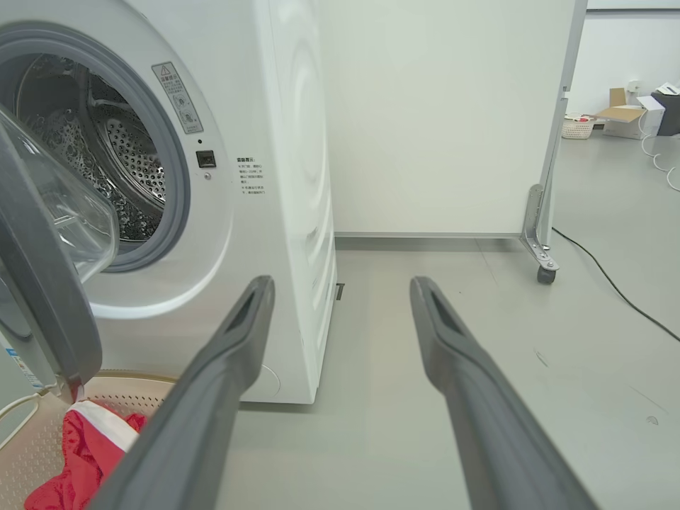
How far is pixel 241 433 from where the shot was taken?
23.32 inches

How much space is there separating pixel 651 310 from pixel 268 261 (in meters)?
0.914

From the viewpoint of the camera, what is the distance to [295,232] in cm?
47.1

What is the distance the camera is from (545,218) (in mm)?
1076

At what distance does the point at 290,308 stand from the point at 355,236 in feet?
2.554

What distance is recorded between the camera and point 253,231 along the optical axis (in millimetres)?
441

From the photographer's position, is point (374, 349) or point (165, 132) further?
point (374, 349)

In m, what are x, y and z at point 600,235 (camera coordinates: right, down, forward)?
(0.865, -0.065, 1.179)

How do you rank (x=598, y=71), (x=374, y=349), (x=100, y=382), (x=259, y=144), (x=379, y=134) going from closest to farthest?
1. (x=259, y=144)
2. (x=100, y=382)
3. (x=374, y=349)
4. (x=379, y=134)
5. (x=598, y=71)

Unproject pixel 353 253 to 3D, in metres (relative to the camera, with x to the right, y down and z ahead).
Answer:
(0.042, -0.006, 1.159)

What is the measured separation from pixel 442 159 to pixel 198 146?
74.9 centimetres

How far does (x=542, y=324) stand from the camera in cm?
81.2

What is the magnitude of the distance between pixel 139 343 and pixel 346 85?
76.7 cm

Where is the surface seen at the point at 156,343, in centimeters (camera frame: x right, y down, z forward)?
(-30.3, 14.5, 55.9)

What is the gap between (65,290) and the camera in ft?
0.813

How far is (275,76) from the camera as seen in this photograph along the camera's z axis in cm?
38.3

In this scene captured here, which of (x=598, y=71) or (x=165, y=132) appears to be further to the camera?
(x=598, y=71)

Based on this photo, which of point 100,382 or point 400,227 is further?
point 400,227

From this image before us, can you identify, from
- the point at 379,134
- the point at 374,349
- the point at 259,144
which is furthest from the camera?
the point at 379,134

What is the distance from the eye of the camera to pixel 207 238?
0.471m

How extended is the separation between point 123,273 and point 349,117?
0.689 m

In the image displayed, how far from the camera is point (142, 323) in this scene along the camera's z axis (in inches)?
21.34

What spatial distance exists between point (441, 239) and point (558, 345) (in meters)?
0.546
